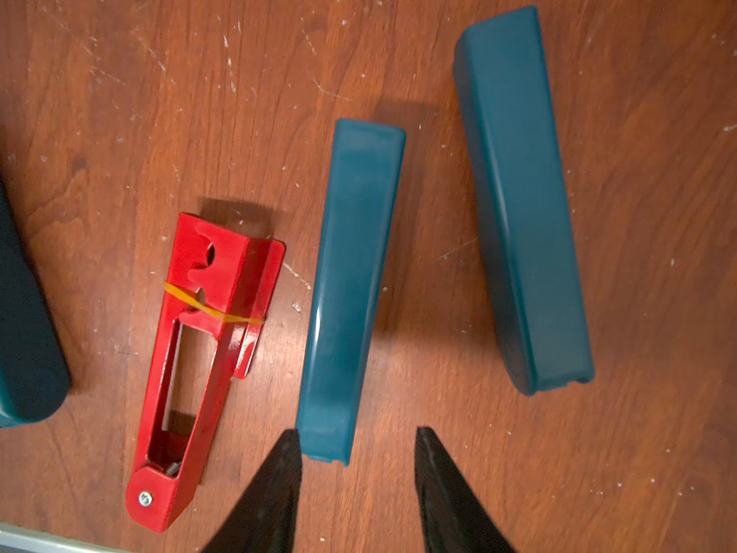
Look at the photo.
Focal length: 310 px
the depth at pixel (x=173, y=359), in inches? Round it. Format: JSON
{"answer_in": 6}
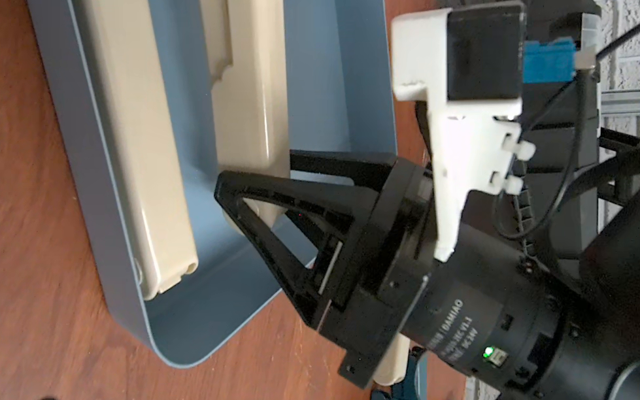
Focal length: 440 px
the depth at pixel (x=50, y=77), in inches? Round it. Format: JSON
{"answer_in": 7}
